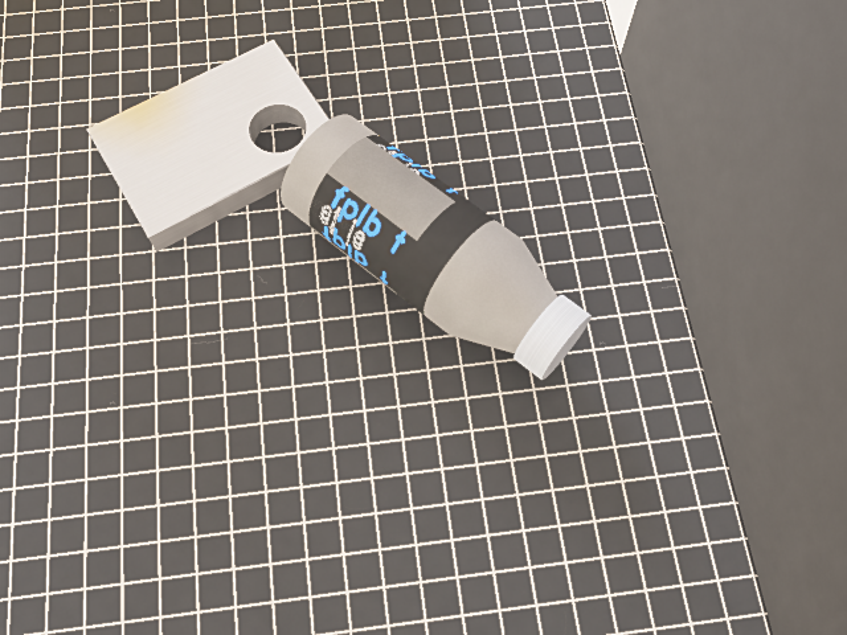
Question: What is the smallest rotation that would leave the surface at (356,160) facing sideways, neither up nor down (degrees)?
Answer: 88

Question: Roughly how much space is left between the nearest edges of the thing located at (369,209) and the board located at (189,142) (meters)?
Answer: 0.006

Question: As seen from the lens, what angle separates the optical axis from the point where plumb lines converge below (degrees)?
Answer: 23

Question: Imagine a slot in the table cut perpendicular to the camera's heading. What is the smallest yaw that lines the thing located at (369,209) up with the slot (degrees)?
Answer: 40

